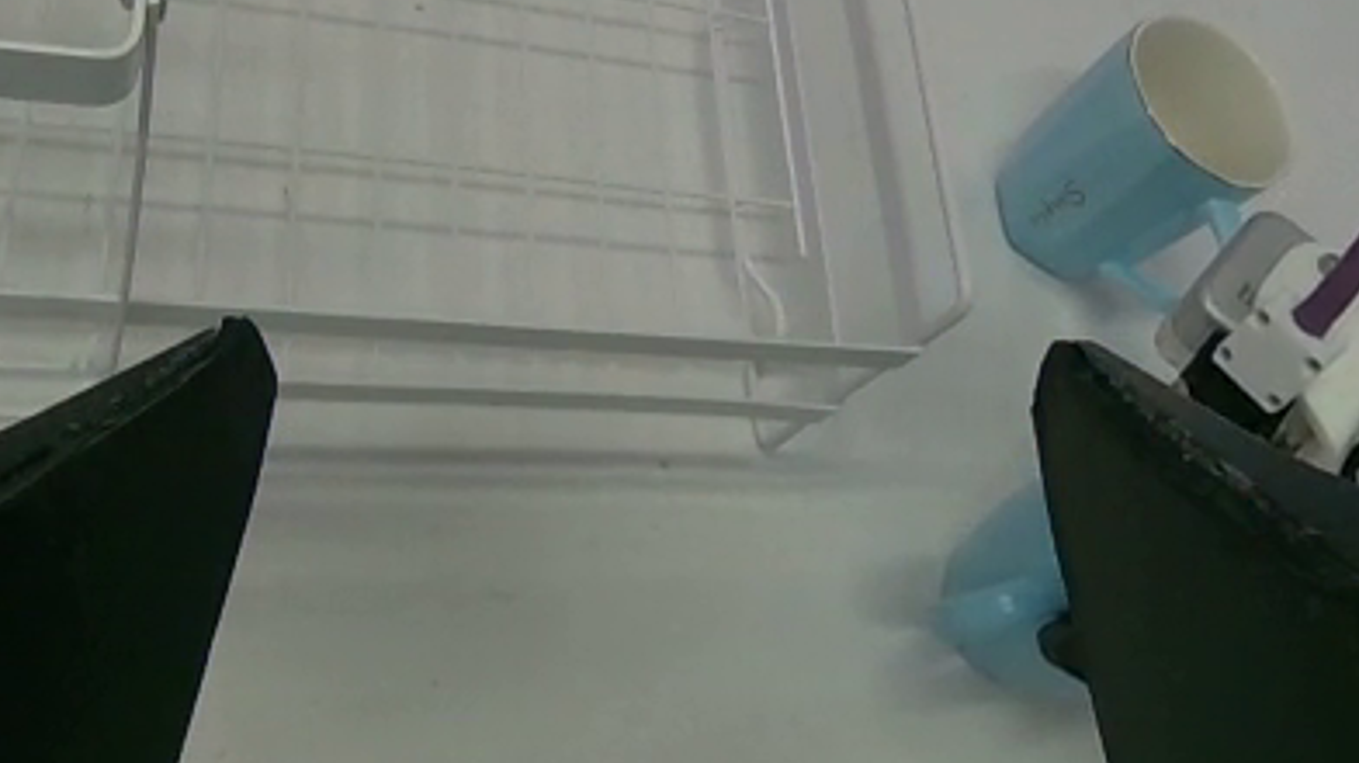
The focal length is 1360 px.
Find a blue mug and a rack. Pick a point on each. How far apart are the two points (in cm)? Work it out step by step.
Blue mug: at (1149, 175), depth ≈ 52.9 cm
Rack: at (494, 71), depth ≈ 53.8 cm
Difference in the image plane ≈ 26.0 cm
Depth difference = 53.8 - 52.9 = 0.9 cm
Distance = sqrt(difference in the image plane^2 + depth difference^2) = sqrt(26.0^2 + 0.9^2) = 26.0 cm
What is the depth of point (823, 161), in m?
0.589
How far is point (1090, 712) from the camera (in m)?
0.513
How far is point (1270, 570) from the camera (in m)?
0.089
